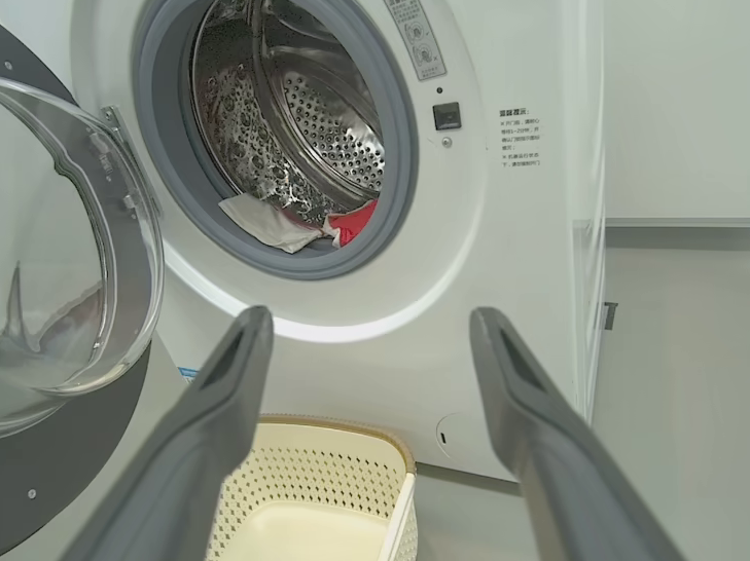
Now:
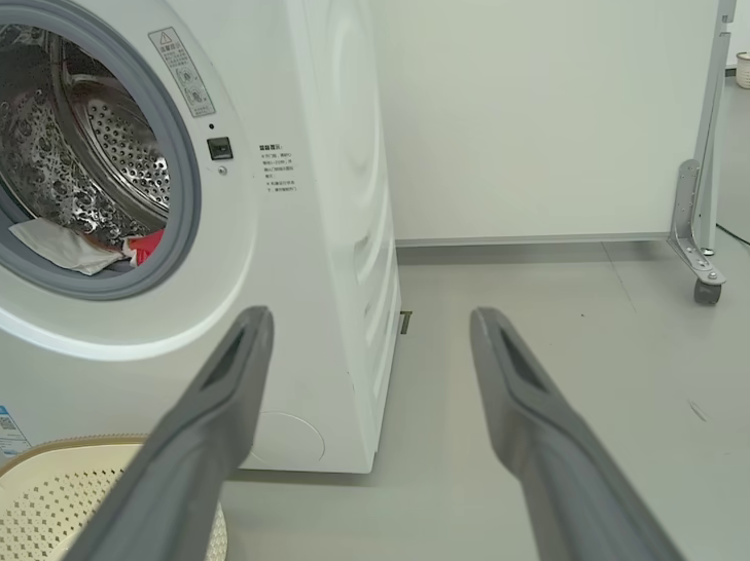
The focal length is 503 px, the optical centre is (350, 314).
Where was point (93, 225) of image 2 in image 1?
[287, 200]
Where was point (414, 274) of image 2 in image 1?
[620, 260]
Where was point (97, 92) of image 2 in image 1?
[292, 64]
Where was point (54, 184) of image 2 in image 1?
[252, 159]
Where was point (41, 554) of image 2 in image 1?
[231, 521]
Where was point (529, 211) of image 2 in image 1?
out of view
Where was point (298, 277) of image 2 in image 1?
[524, 267]
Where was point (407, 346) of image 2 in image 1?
[611, 344]
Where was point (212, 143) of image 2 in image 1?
[438, 110]
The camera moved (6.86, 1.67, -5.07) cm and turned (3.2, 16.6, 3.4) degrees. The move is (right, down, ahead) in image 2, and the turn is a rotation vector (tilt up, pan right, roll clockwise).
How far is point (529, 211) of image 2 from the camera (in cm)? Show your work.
Match in image 1: out of view, so can't triangulate
Estimated depth ≈ 101.7 cm
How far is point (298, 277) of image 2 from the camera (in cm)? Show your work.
Match in image 1: (524, 267)
Lens distortion: small
With the camera's turn undone = (524, 267) rotated by (-3.2, -16.6, -3.4) degrees = (369, 292)
Parallax in x = 369 − 298 = 71 px
Pixels from centre = 369 − 350 = 19 px
Depth = (focal length × move right − pixels from centre × move ahead) ÷ parallax = (503 × 6.86 − 19 × (-5.07)) ÷ 71 = (3450.58 − (-96.33)) ÷ 71 = 3546.91 ÷ 71 = 50.0 cm
